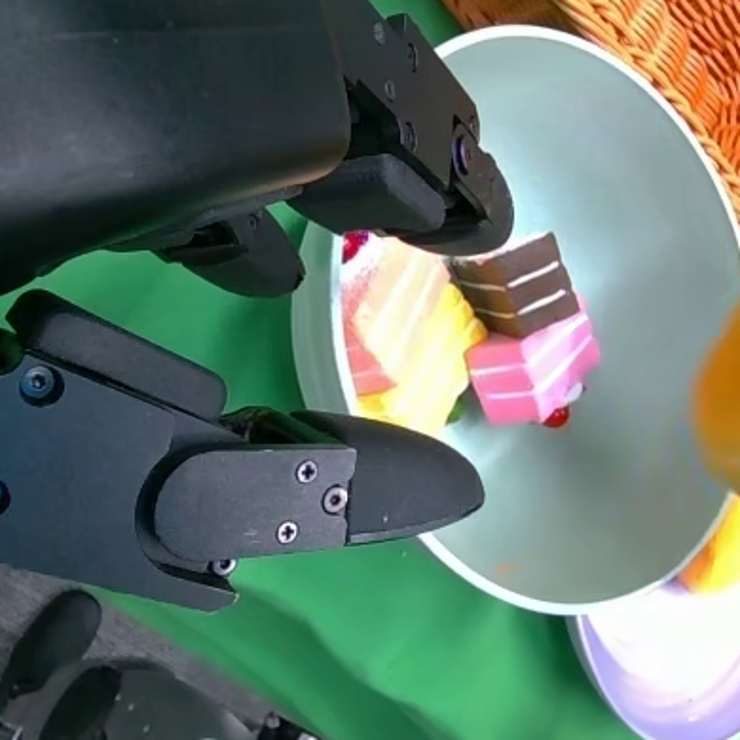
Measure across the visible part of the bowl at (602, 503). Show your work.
Real size ≈ 19.6 cm
Edge pixels: (580, 612), (599, 49)
Size in pixels = sqrt((599 - 580)^2 + (612 - 49)^2) = 563 px
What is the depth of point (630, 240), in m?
0.319
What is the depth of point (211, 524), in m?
0.110
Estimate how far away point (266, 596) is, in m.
0.293
